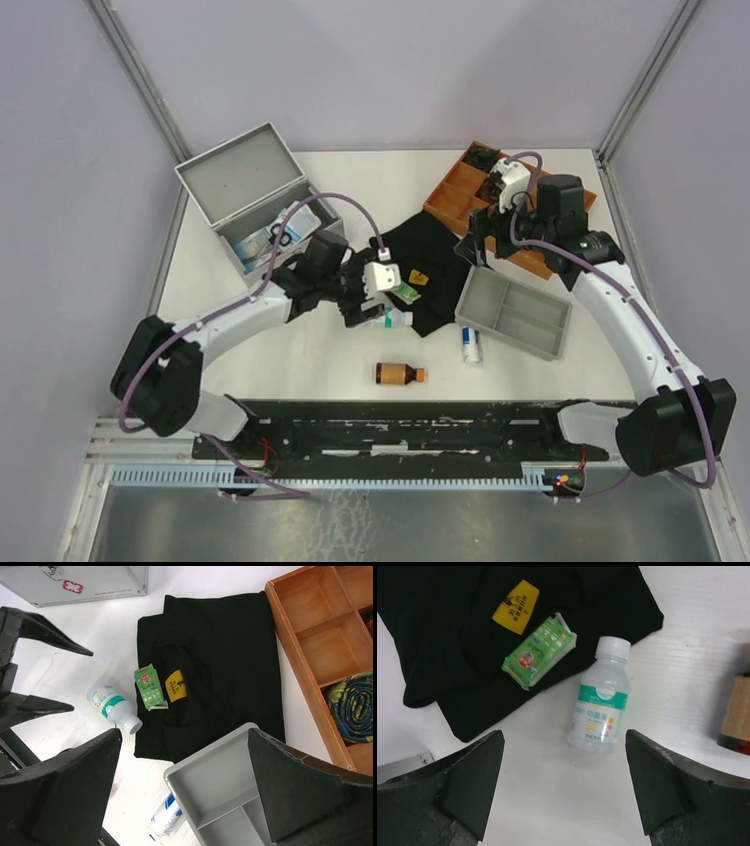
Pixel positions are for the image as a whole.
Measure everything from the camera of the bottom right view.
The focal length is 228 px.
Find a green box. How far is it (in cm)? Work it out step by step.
Pixel: (539, 650)
Edge pixels: (513, 677), (568, 625)
Span in the image = √((568 - 513)² + (677 - 625)²) = 76 px
True span ≈ 6.9 cm
Depth = focal length · true span / span in the image = 228 · 6.9 / 76 = 20.7 cm
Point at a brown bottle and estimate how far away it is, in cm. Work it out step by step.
Pixel: (735, 717)
Edge pixels: (733, 678), (733, 750)
Span in the image = 750 - 678 = 72 px
True span ≈ 5.9 cm
Depth = focal length · true span / span in the image = 228 · 5.9 / 72 = 18.7 cm
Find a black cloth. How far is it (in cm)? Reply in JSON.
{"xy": [464, 636], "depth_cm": 22.2}
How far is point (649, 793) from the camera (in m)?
0.107
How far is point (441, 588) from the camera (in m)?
0.235
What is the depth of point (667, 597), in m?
0.216
